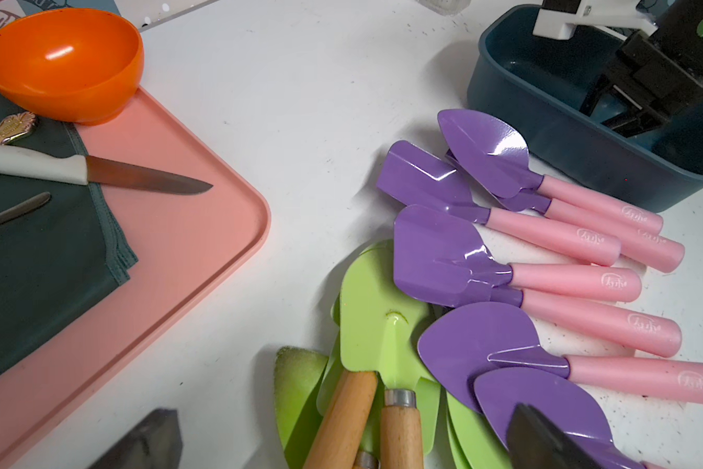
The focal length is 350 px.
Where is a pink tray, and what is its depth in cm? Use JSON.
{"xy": [192, 236], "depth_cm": 27.0}
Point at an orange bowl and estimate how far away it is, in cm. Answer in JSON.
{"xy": [63, 62], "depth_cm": 31.2}
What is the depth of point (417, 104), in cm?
39.1
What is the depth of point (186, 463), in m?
0.20
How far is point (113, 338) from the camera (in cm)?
22.6
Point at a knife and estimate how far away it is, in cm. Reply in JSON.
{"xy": [3, 159], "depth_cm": 26.5}
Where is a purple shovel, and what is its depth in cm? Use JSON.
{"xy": [446, 271], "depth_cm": 25.6}
